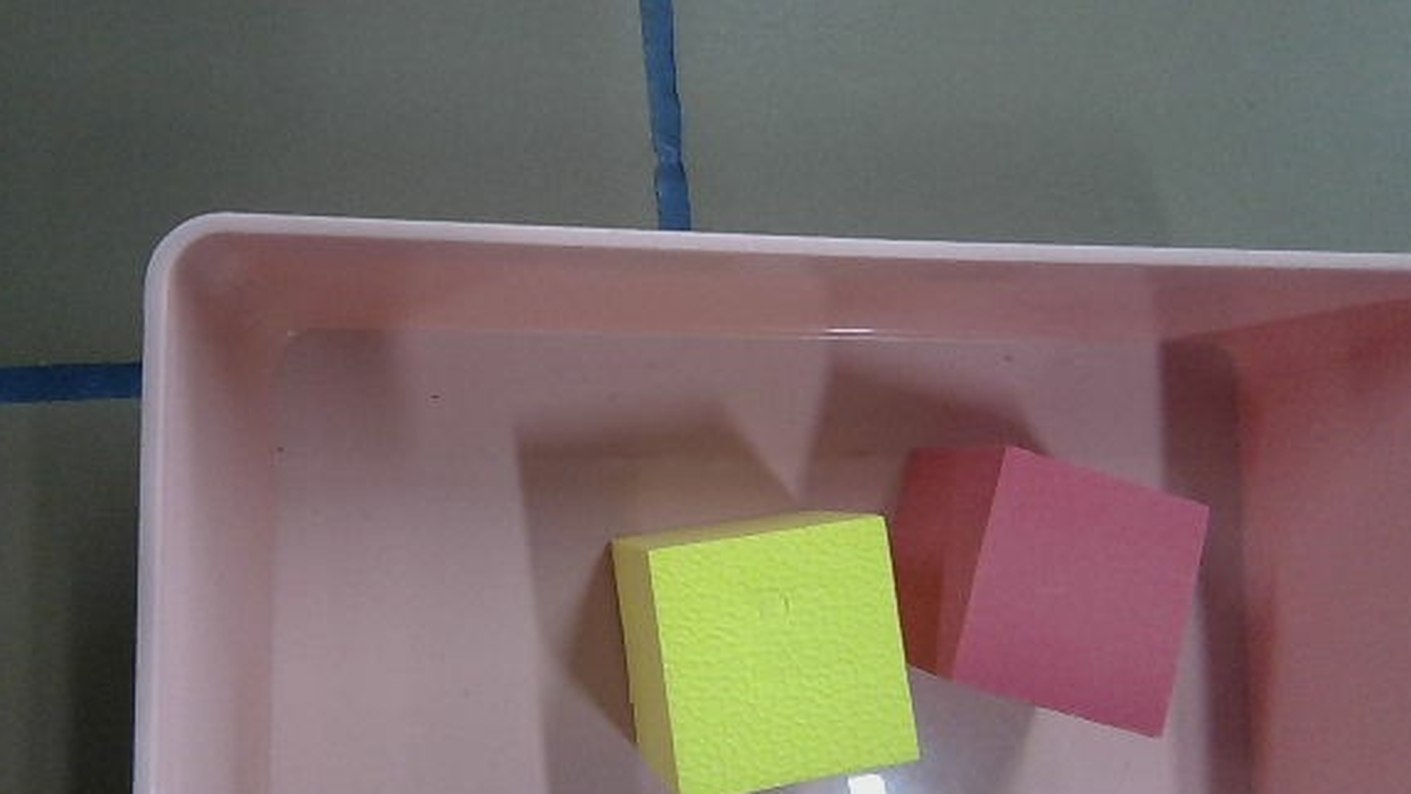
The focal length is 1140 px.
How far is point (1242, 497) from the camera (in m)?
0.374
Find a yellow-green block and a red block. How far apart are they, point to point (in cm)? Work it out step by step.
Yellow-green block: at (765, 645), depth ≈ 28.0 cm
Red block: at (1048, 571), depth ≈ 29.6 cm
Gap across the image ≈ 7.7 cm
Depth gap = 29.6 - 28.0 = 1.6 cm
Total distance = √(gap across the image² + depth gap²) = √(7.7² + 1.6²) = 7.9 cm
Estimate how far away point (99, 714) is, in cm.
31.2
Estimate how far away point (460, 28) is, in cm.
34.5
